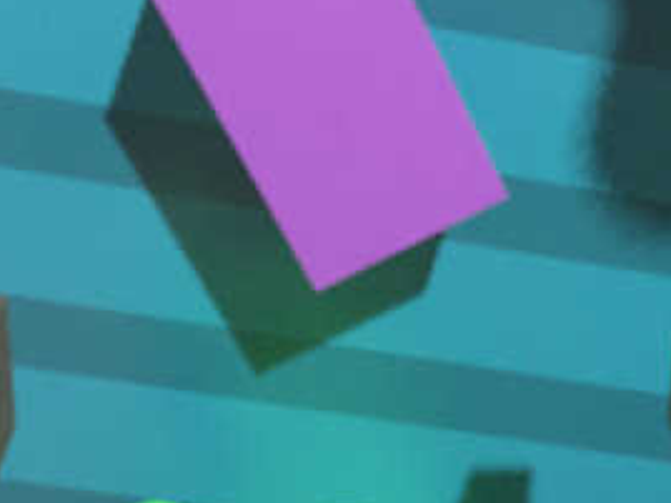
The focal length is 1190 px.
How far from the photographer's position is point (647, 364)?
8.47 inches

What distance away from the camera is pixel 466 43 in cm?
19.0

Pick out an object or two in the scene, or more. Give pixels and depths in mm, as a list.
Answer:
- block (326, 78): 165 mm

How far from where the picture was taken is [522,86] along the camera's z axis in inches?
7.62

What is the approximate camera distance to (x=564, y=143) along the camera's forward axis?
19.8cm

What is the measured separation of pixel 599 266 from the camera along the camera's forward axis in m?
0.207

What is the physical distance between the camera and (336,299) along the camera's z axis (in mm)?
205

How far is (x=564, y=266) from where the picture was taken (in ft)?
0.677

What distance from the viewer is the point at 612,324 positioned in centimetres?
21.1
